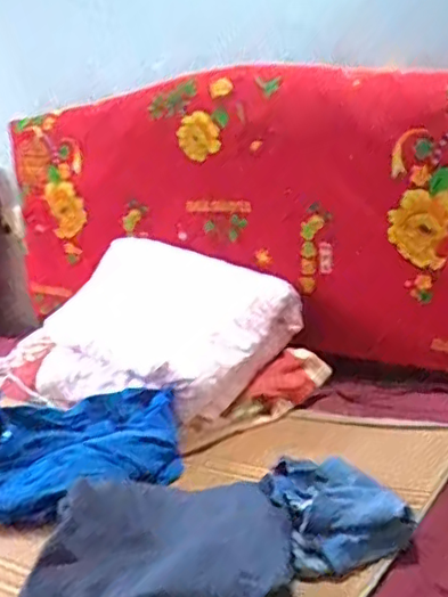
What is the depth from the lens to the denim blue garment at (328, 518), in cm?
87.0
